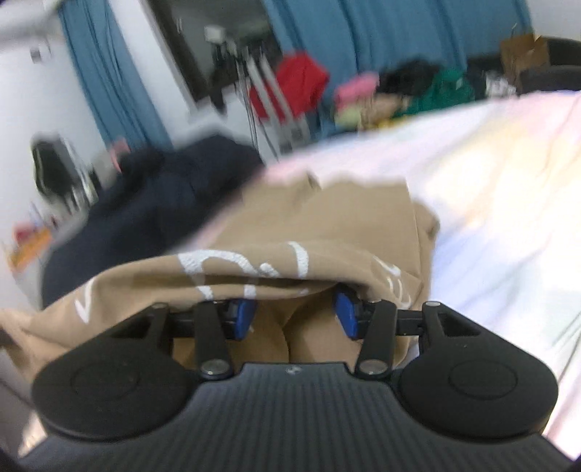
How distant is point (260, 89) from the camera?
95.4 centimetres

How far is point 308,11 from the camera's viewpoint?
107.2 cm

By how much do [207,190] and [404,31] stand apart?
1.380m

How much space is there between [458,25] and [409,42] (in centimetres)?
34.8

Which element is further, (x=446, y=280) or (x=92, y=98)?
(x=92, y=98)

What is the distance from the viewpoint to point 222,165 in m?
0.430

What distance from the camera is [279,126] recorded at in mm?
1127

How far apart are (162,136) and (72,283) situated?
1655mm

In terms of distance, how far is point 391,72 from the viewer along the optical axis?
1.107 meters

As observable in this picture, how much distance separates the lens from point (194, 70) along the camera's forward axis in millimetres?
1516

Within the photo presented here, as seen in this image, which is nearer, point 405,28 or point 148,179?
point 148,179

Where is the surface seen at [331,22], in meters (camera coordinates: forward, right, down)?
(1.097, 0.183, -1.066)

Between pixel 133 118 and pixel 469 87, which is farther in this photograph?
pixel 133 118

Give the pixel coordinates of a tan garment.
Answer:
(326, 225)

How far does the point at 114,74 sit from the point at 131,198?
171.5cm

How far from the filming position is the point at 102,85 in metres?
1.373

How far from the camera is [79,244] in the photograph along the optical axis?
1.192 ft

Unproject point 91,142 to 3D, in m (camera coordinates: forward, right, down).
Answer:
(1.516, -1.525, -0.642)
